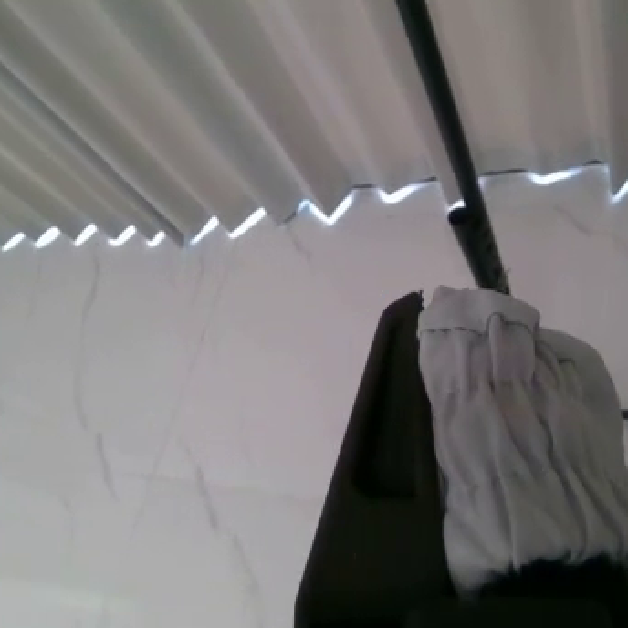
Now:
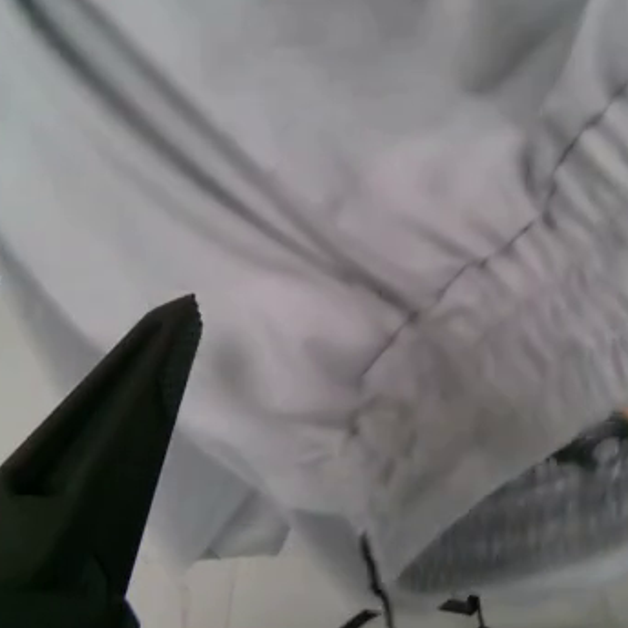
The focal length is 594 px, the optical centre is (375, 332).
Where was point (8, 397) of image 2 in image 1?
[249, 340]
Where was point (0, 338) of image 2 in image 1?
[243, 286]
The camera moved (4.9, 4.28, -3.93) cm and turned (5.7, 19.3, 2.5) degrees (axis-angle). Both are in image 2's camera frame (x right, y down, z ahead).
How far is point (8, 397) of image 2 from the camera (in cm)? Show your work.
In image 1: (249, 340)
Lens distortion: small
Without the rotation = (249, 340) rotated by (-5.7, -19.3, -2.5) degrees = (14, 417)
Disparity in y = 417 − 397 = 20 px
Pixels from centre = 417 − 332 = 85 px
Depth = (focal length × move down − pixels from centre × move ahead) / disparity = (594 × 4.28 − 85 × (-3.93)) / 20 = (2542.32 − (-334.05)) / 20 = 2876.37 / 20 = 143.8 cm
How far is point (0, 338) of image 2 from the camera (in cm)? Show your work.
In image 1: (243, 286)
Lens distortion: small
Without the rotation = (243, 286) rotated by (-5.7, -19.3, -2.5) degrees = (6, 355)
Disparity in y = 355 − 338 = 17 px
Pixels from centre = 355 − 332 = 23 px
Depth = (focal length × move down − pixels from centre × move ahead) / disparity = (594 × 4.28 − 23 × (-3.93)) / 17 = (2542.32 − (-90.39)) / 17 = 2632.71 / 17 = 154.9 cm
